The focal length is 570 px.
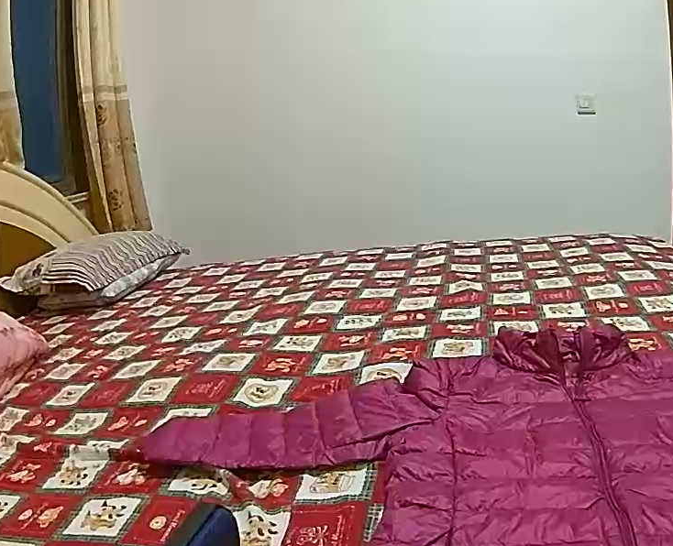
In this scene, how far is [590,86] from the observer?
7.584ft

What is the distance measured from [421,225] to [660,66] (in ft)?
4.547

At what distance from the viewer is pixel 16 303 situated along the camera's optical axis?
1628mm

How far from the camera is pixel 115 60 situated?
2158mm

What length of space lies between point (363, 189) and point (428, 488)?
7.041 ft

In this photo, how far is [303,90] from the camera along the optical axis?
250.5 cm

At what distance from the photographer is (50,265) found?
5.215 ft

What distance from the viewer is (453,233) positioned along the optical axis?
2.558m

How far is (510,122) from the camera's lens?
241.4cm

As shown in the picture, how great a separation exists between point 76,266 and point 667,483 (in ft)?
5.176

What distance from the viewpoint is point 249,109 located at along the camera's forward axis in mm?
2554

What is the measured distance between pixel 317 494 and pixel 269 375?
35.8 cm

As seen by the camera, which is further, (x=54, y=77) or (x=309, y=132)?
(x=309, y=132)

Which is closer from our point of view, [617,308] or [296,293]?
[617,308]

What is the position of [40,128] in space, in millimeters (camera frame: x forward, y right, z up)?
(1967, -1189, 582)

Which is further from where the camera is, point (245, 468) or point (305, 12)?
point (305, 12)

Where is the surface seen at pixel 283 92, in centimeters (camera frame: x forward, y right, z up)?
(251.6, -26.8, 82.8)

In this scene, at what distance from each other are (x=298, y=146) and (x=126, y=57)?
98.8 centimetres

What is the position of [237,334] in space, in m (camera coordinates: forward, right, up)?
(1.146, -0.206, -0.121)

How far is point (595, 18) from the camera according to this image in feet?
7.321

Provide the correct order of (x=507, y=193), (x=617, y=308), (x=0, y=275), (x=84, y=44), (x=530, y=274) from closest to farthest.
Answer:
1. (x=617, y=308)
2. (x=530, y=274)
3. (x=0, y=275)
4. (x=84, y=44)
5. (x=507, y=193)

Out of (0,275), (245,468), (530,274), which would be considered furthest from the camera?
(0,275)

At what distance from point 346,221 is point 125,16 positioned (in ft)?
4.903
